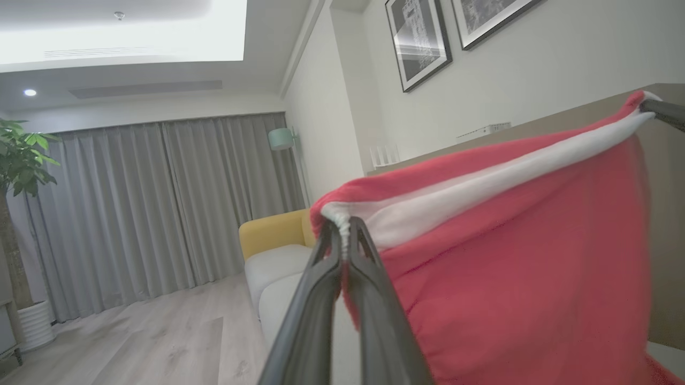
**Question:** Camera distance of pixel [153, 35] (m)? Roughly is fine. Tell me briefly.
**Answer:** 2.3 m from the camera.

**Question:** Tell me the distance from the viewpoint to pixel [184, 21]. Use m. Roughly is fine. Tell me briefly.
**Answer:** 2.3 m.

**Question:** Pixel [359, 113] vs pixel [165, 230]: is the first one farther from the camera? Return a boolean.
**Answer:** False

